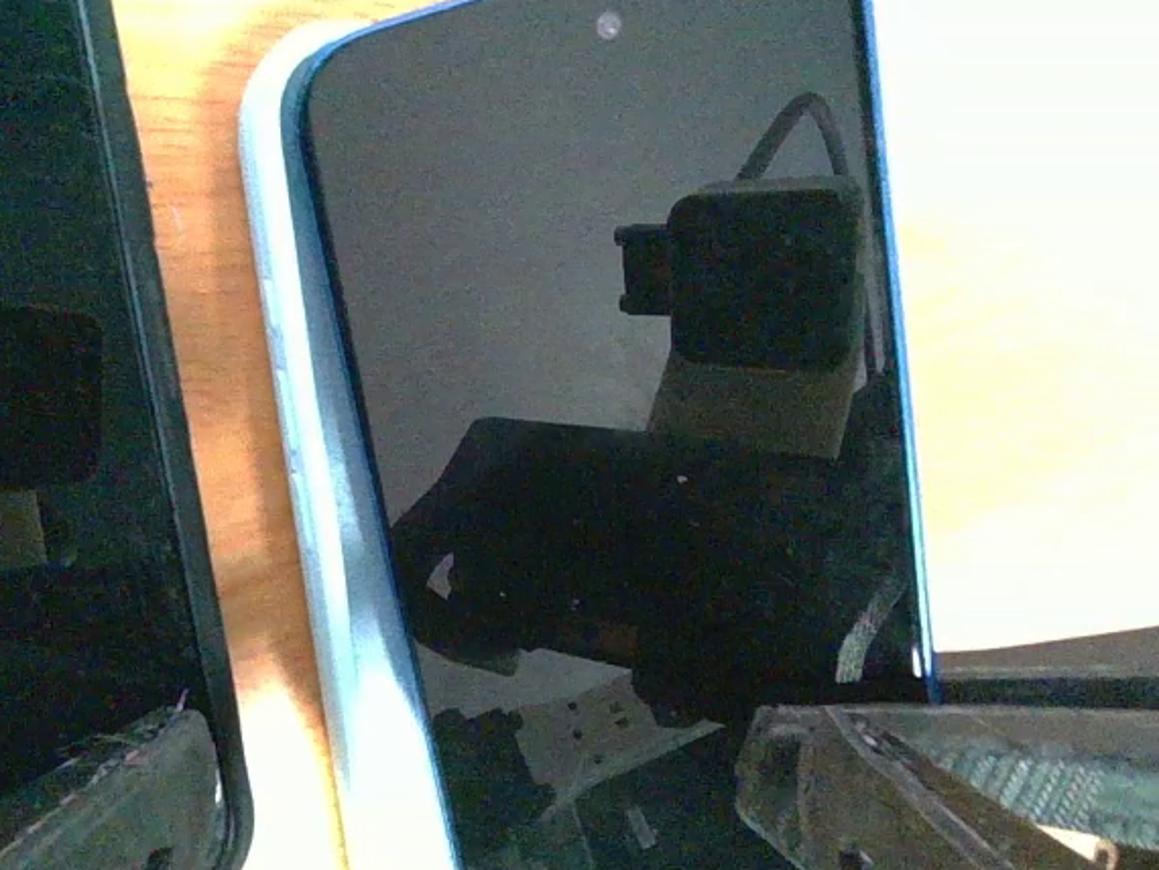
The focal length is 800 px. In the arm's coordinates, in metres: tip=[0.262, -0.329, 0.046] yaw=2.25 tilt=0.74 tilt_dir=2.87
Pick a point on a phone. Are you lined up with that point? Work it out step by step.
Phone: pixel (574, 238)
Where the gripper would land if lowered vertically: (377, 683)
Gap right in the image: about 0.012 m
Gap up in the image: about 0.063 m
Image right, in the arm's axes = (cos(yaw), sin(yaw)) = (cos(2.25), sin(2.25)) = (-0.628, 0.778)
Image up, in the arm's axes = (-sin(yaw), cos(yaw)) = (-0.778, -0.628)
Move = gap right * image right + gap up * image up = 0.012 * (-0.628, 0.778) + 0.063 * (-0.778, -0.628) = (-0.057, -0.030) m
New position = tip + move = (0.262, -0.329) + (-0.057, -0.030) = (0.205, -0.359) m
Length of the move = sqrt((-0.057)^2 + (-0.030)^2) = 0.064 m
Lined up (within 0.02 m)? 0.064 >= 0.02, so no
